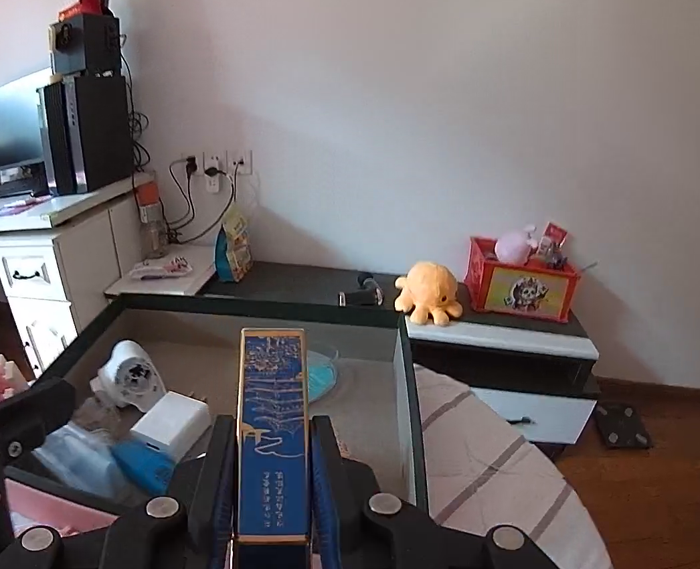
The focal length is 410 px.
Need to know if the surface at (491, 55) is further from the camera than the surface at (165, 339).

Yes

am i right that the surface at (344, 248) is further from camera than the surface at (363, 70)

Yes

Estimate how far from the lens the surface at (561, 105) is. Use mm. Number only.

1126

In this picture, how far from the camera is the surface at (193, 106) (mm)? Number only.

1223

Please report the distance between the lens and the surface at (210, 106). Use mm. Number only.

1223

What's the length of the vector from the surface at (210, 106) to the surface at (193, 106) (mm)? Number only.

64

